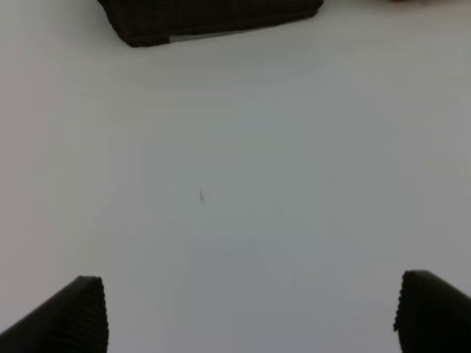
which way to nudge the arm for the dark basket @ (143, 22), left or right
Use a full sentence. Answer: For alignment with the dark basket @ (143, 22), the direction of travel is left.
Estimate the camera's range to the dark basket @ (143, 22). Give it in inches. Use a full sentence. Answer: Along the camera's viewing axis, the dark basket @ (143, 22) is 18.1in out.
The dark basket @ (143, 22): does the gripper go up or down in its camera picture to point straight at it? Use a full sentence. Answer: Aiming the end effector at the dark basket @ (143, 22) requires, in the camera image, a move up.
